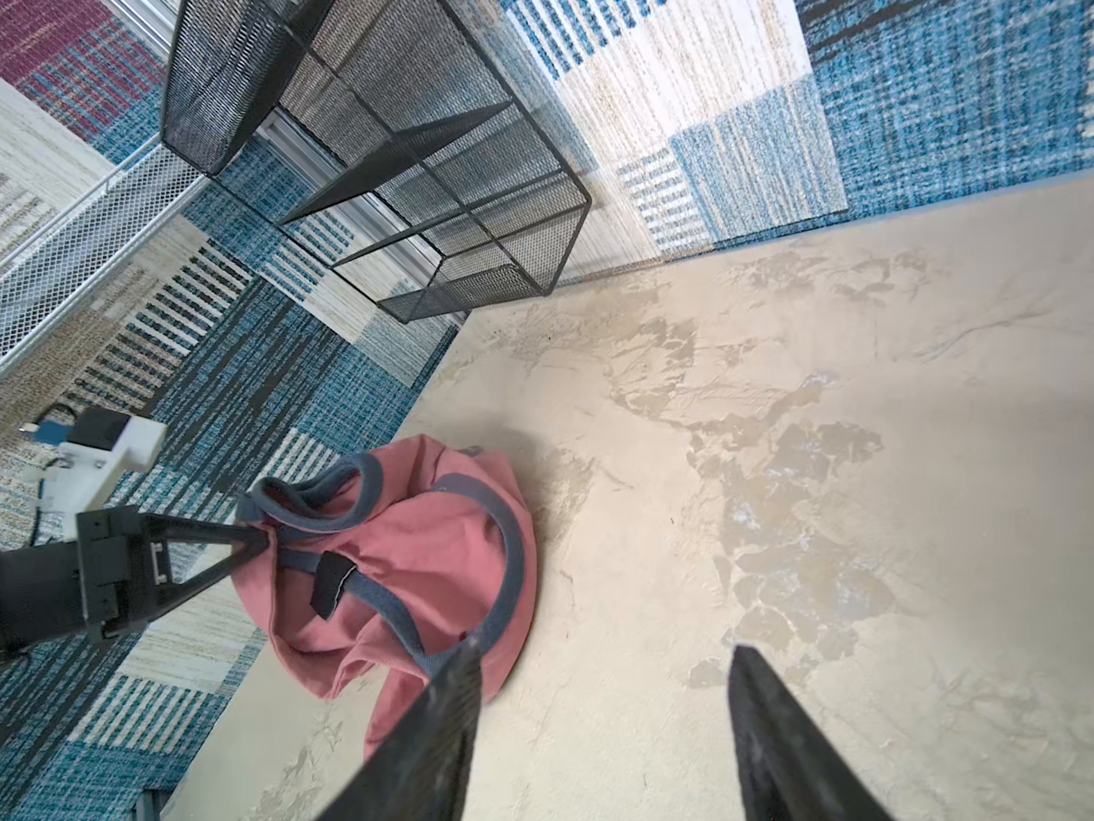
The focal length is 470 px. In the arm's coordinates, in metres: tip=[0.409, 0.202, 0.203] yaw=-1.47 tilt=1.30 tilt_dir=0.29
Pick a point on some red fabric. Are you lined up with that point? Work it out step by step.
Red fabric: at (429, 547)
Where the gripper would land if lowered straight down: (841, 793)
Offset right in the image ~ -0.251 m
Offset up in the image ~ 0.163 m
Image right, in the arm's axes = (cos(yaw), sin(yaw)) = (cos(-1.47), sin(-1.47)) = (0.101, -0.995)
Image up, in the arm's axes = (-sin(yaw), cos(yaw)) = (0.995, 0.101)
Move = offset right * image right + offset up * image up = -0.251 * (0.101, -0.995) + 0.163 * (0.995, 0.101) = (0.137, 0.266) m
Goal = tip + move = (0.409, 0.202) + (0.137, 0.266) = (0.546, 0.468) m
Distance to move = sqrt(0.137**2 + 0.266**2) = 0.299 m
Lined up (within 0.02 m)? 0.299 >= 0.02, so no
